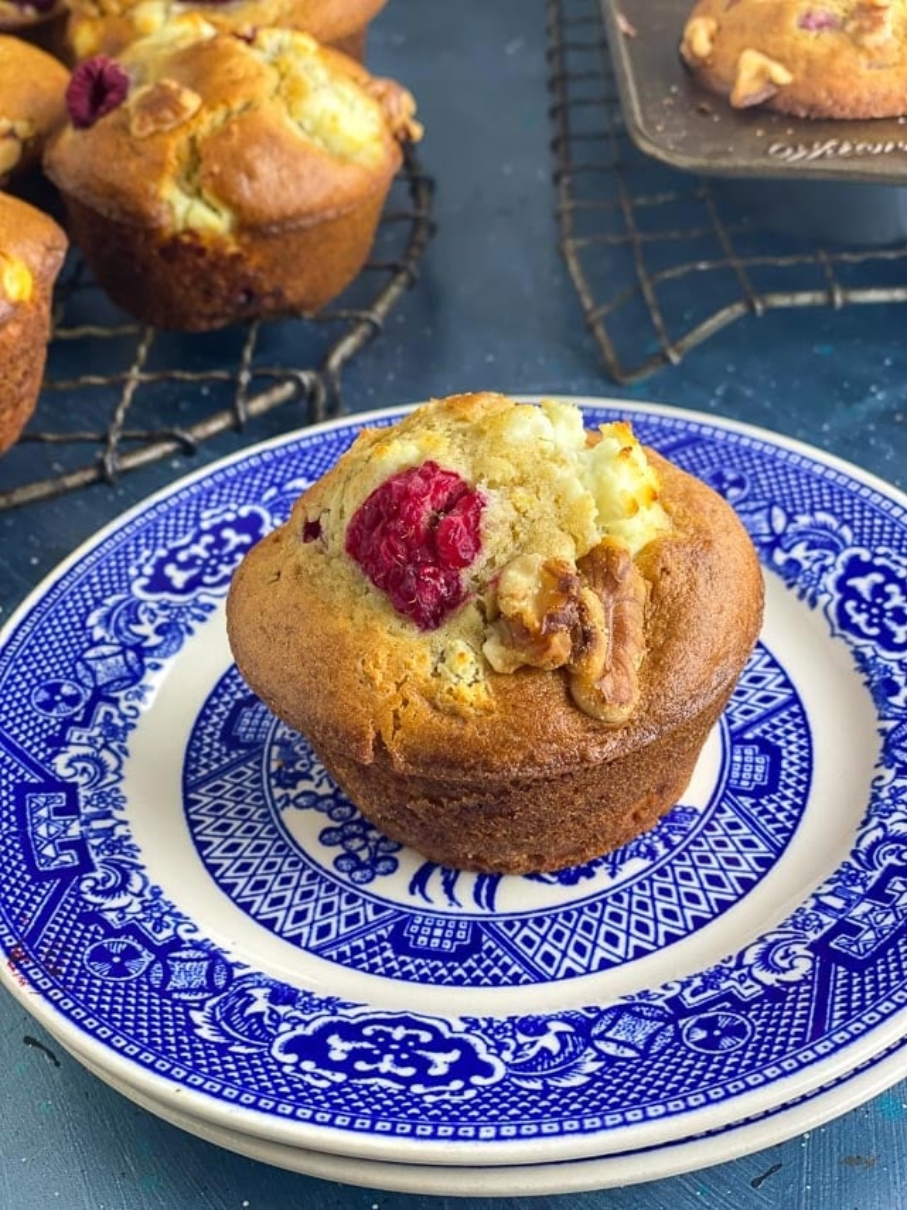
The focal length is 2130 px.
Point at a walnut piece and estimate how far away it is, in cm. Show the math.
Pixel: (609, 634)
Edges: (604, 722), (613, 539)
Size in the image = sqrt((613 - 604)**2 + (722 - 539)**2) = 183 px
Real size ~ 2.7 cm
Distance from the camera = focal length * real size / size in the image = 2130 * 2.7 / 183 = 31.4 cm
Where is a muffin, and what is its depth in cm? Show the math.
Pixel: (503, 631)
Edges: (227, 610), (749, 648)
Size in the image = sqrt((749 - 227)**2 + (648 - 610)**2) = 523 px
Real size ~ 7.9 cm
Distance from the camera = focal length * real size / size in the image = 2130 * 7.9 / 523 = 32.2 cm
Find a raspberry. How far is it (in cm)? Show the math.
Pixel: (419, 541)
Edges: (416, 624), (423, 463)
Size in the image = sqrt((423 - 416)**2 + (624 - 463)**2) = 161 px
Real size ~ 2.4 cm
Distance from the camera = focal length * real size / size in the image = 2130 * 2.4 / 161 = 31.8 cm
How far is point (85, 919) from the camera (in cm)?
31.8
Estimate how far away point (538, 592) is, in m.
0.310
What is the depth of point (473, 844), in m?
0.329
